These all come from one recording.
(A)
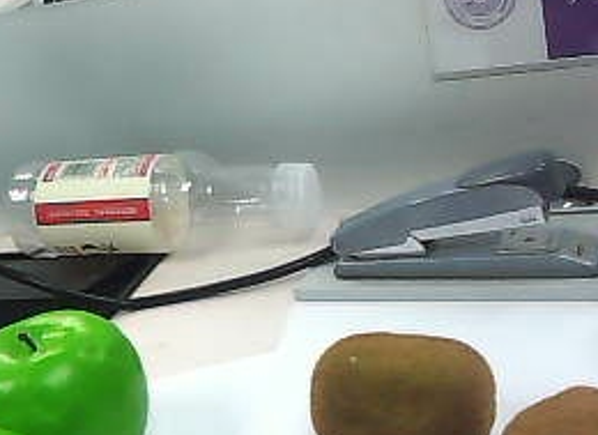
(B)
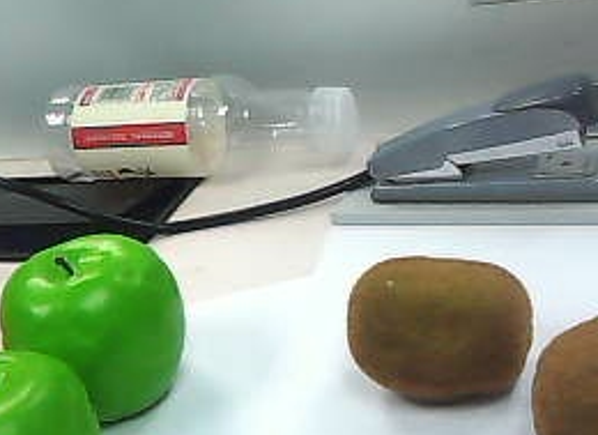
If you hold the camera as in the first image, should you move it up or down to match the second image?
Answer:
Down.
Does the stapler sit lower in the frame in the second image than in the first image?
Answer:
No.
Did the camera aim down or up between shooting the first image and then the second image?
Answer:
Down.
